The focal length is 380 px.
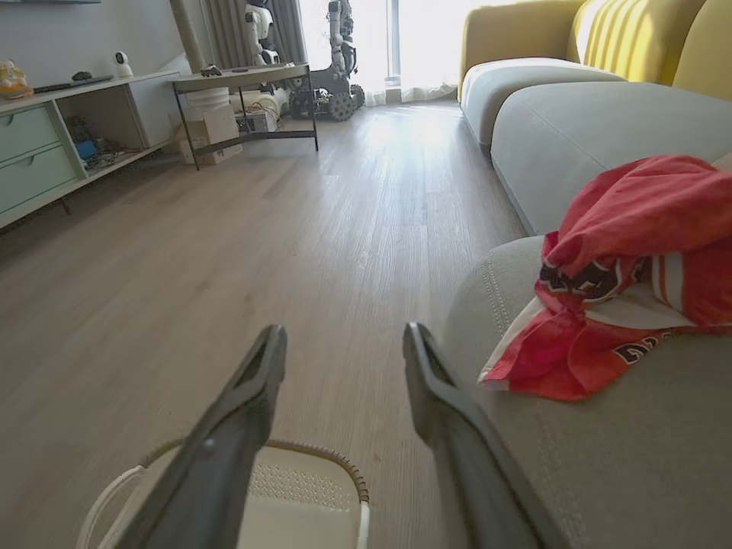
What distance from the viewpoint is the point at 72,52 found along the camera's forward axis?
6.518 feet

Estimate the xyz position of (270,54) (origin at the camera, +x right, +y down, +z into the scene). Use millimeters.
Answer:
(-832, -1913, 3272)

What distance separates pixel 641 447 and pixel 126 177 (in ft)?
9.310

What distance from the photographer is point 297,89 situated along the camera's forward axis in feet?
11.633

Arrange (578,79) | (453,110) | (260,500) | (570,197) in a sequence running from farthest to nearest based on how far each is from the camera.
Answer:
1. (453,110)
2. (578,79)
3. (570,197)
4. (260,500)

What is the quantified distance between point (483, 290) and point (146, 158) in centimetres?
298.4

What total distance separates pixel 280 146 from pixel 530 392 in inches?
104.68

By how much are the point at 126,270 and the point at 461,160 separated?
5.293ft

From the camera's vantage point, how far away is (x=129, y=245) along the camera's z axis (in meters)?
1.439

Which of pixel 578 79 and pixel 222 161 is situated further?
pixel 222 161

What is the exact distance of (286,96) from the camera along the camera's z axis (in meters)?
3.574

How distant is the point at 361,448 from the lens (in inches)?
25.41

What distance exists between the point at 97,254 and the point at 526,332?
62.60 inches

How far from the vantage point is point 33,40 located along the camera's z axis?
1750 mm

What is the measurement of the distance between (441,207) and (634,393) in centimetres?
127.7

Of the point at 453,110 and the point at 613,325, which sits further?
the point at 453,110

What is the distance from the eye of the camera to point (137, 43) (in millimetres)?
2496

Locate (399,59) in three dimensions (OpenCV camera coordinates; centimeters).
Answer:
(31.8, -207.6, 372.8)

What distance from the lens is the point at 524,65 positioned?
197.8 cm

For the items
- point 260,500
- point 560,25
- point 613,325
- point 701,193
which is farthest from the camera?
point 560,25

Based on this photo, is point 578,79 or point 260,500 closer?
point 260,500

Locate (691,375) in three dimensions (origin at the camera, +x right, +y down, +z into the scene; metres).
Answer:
(0.225, 0.070, 0.276)

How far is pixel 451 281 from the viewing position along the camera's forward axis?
3.461ft
